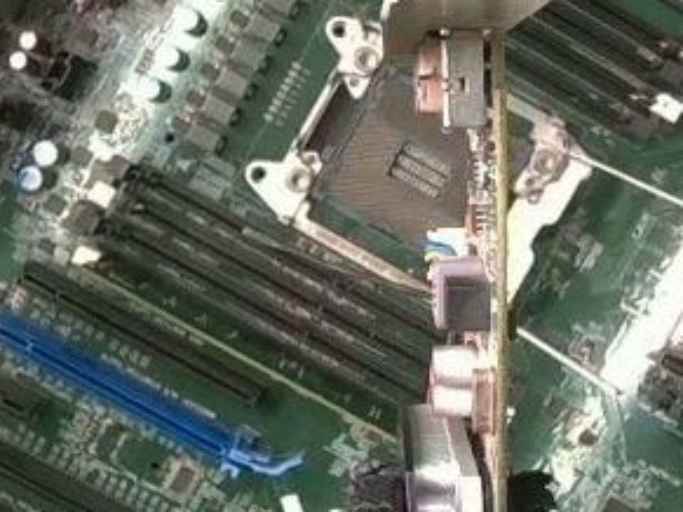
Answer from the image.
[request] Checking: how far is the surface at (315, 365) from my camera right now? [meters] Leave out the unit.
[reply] 0.319
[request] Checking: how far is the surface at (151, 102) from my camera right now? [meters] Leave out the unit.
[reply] 0.314
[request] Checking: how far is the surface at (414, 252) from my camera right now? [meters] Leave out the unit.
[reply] 0.316
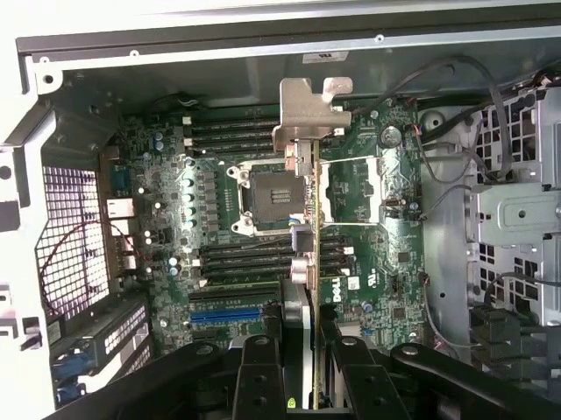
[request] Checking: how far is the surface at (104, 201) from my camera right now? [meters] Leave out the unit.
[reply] 0.314
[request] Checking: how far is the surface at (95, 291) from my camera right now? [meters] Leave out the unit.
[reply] 0.289
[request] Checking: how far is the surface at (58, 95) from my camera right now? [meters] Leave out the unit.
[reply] 0.208
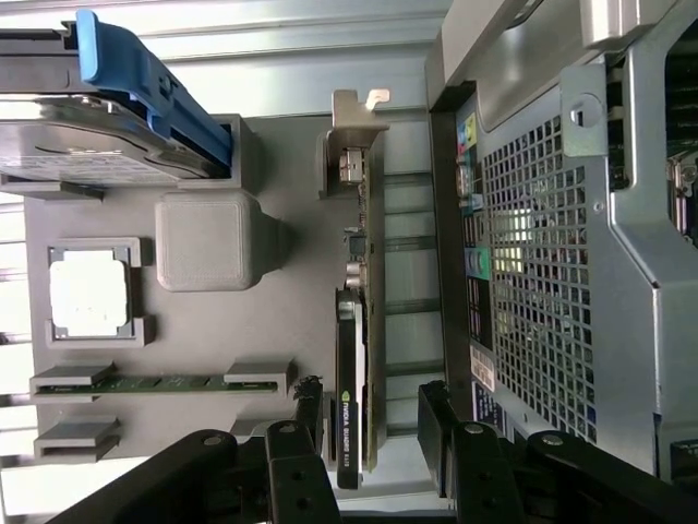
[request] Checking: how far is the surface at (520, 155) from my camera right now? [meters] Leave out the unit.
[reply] 0.171
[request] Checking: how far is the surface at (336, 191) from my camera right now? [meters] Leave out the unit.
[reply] 0.257
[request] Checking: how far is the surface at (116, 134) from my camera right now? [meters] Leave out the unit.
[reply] 0.136
